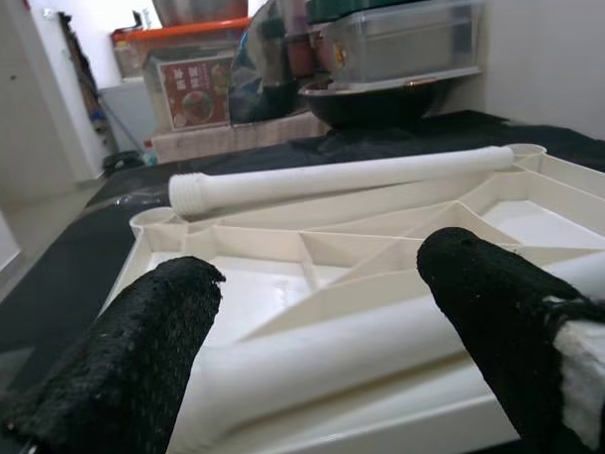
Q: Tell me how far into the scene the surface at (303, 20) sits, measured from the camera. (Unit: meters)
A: 1.157 m, roughly.
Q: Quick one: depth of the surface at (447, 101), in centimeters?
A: Depth: 97.6 cm.
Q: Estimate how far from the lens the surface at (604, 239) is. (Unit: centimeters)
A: The camera is 33.9 cm from the surface at (604, 239).
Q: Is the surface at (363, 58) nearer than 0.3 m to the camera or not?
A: no
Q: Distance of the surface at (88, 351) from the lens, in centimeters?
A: 6.2 cm.
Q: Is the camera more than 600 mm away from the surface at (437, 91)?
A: yes
